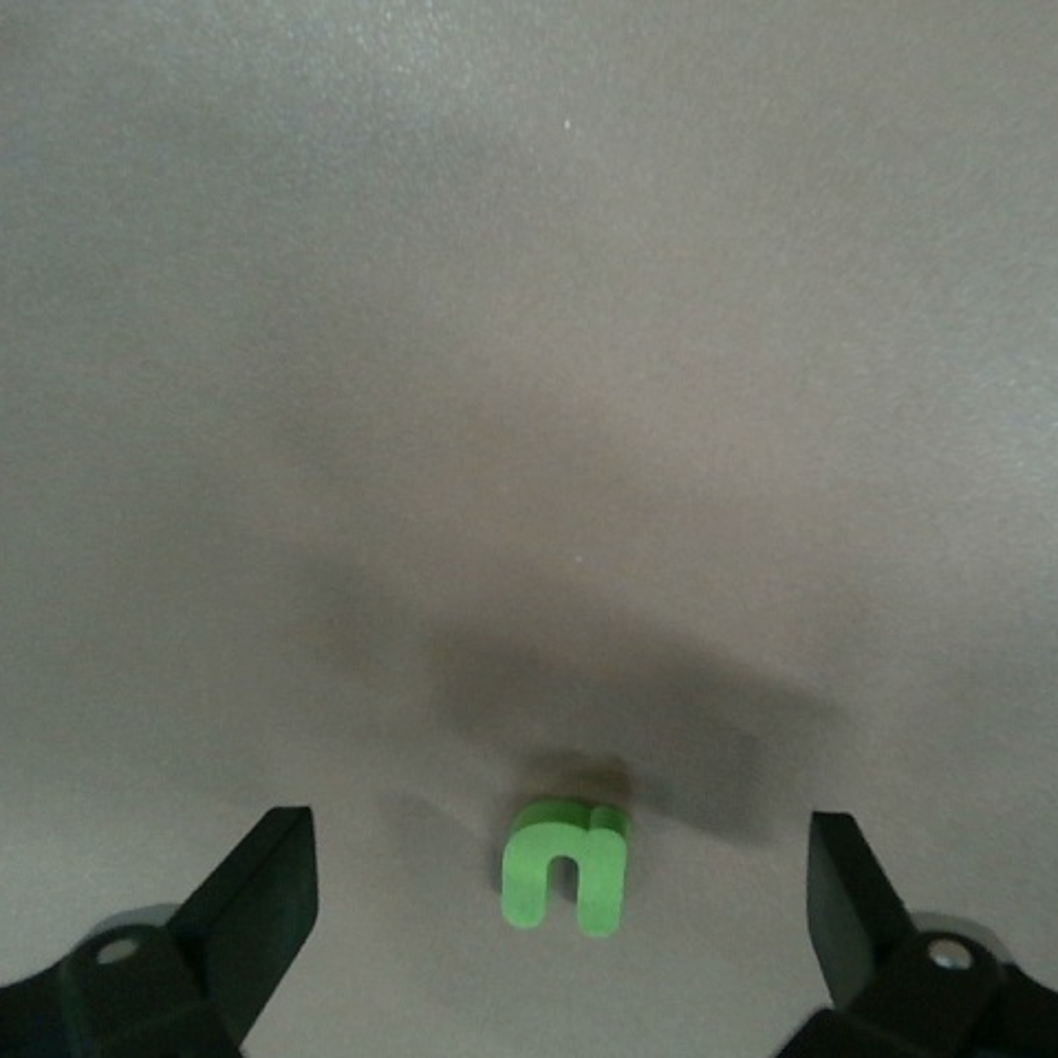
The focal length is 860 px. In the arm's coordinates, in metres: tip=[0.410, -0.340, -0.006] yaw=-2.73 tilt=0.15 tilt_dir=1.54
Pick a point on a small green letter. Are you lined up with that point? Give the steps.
Small green letter: at (576, 832)
Where the gripper would land: (561, 861)
Offset right in the picture ≈ 0.003 m
Offset up in the picture ≈ 0.010 m
Picture right, in the arm's axes = (cos(yaw), sin(yaw)) = (cos(-2.73), sin(-2.73)) = (-0.916, -0.400)
Picture up, in the arm's axes = (-sin(yaw), cos(yaw)) = (0.400, -0.916)
Move = offset right · picture right + offset up · picture up = 0.003 · (-0.916, -0.400) + 0.010 · (0.400, -0.916) = (0.001, -0.010) m
Goal = tip + move = (0.410, -0.340) + (0.001, -0.010) = (0.411, -0.350) m
Length of the move = √(0.001² + (-0.010)²) = 0.010 m
Lined up (within 0.02 m)? 0.010 < 0.02, so yes
